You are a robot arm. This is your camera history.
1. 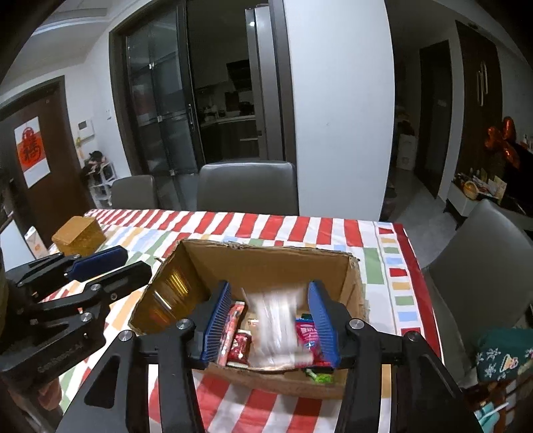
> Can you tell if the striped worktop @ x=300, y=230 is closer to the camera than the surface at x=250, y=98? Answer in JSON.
{"result": true}
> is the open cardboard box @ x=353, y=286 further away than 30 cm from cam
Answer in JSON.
{"result": false}
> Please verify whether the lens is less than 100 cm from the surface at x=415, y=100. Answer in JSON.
{"result": false}
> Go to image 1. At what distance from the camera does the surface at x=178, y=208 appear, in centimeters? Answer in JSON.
{"result_cm": 188.4}
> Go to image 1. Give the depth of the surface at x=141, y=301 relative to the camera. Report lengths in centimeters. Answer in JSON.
{"result_cm": 18.7}
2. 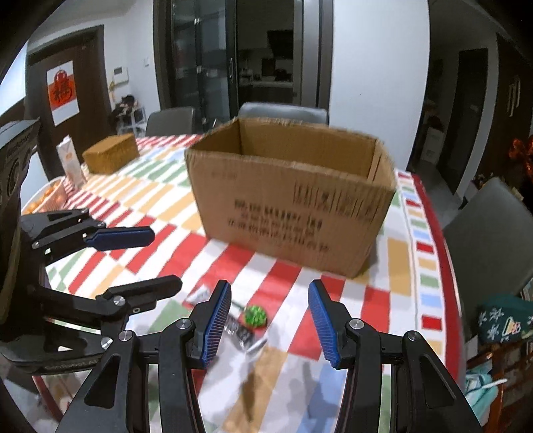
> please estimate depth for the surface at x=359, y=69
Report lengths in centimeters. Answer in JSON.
{"result_cm": 84.5}
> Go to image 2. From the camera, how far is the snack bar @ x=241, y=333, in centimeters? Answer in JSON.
{"result_cm": 19.6}
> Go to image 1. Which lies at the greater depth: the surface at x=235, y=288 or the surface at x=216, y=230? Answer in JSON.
{"result": "surface at x=216, y=230"}
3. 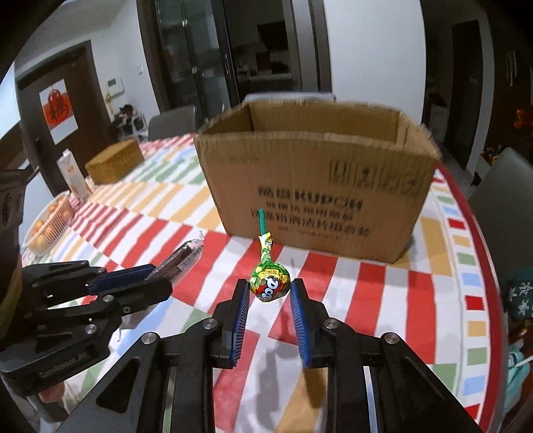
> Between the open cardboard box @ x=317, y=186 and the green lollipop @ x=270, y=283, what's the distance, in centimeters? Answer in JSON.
{"result_cm": 10.3}
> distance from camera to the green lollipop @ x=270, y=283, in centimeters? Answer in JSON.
{"result_cm": 11.2}
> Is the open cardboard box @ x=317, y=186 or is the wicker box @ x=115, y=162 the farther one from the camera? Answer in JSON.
{"result": "wicker box"}
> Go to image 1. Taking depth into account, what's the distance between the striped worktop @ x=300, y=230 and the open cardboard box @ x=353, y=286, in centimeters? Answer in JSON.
{"result_cm": 32.0}
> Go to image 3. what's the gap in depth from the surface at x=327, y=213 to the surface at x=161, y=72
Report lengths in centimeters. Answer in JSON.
{"result_cm": 111.1}
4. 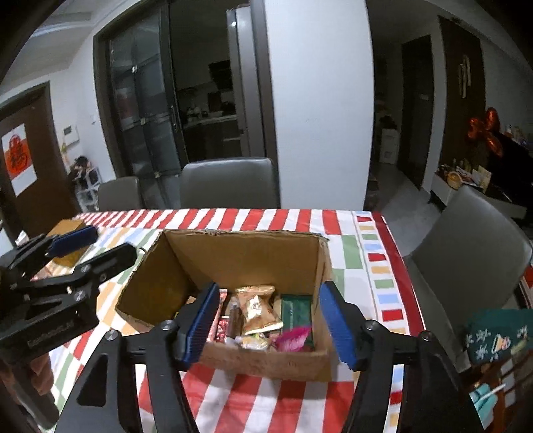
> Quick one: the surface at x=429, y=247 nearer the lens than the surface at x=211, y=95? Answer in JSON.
{"result": true}
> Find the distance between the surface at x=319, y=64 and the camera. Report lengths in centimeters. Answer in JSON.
{"result_cm": 84.7}
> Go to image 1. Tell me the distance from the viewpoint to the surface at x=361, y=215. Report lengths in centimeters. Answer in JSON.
{"result_cm": 133.1}
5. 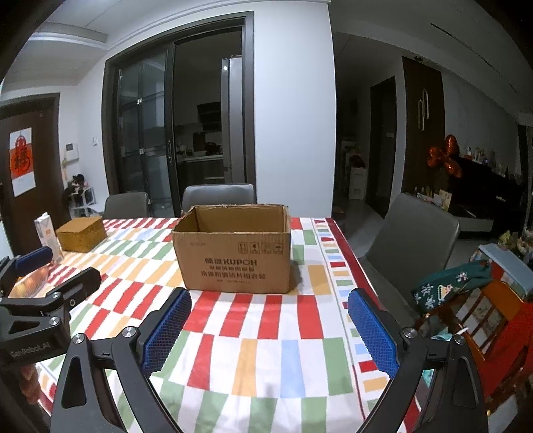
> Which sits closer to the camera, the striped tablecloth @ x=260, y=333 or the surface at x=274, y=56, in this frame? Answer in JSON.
{"result": "striped tablecloth @ x=260, y=333"}
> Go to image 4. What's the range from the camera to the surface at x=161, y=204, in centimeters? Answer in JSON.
{"result_cm": 178.4}
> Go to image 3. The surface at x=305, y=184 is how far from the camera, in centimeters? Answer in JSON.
{"result_cm": 17.9}
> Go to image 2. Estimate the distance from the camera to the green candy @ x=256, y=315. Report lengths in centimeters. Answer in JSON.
{"result_cm": 20.8}
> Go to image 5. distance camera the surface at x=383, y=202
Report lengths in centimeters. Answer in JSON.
{"result_cm": 275.1}
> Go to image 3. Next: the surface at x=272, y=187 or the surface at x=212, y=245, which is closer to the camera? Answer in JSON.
{"result": "surface at x=272, y=187"}
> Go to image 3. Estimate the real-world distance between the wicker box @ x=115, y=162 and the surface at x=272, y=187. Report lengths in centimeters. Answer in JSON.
{"result_cm": 61.5}
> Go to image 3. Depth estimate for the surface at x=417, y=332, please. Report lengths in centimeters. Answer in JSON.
{"result_cm": 15.5}
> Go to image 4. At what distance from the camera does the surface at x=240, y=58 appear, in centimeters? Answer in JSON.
{"result_cm": 104.8}
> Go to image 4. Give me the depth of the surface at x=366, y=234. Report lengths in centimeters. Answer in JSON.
{"result_cm": 46.6}
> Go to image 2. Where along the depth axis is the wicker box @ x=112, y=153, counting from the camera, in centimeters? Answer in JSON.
{"result_cm": 50.4}
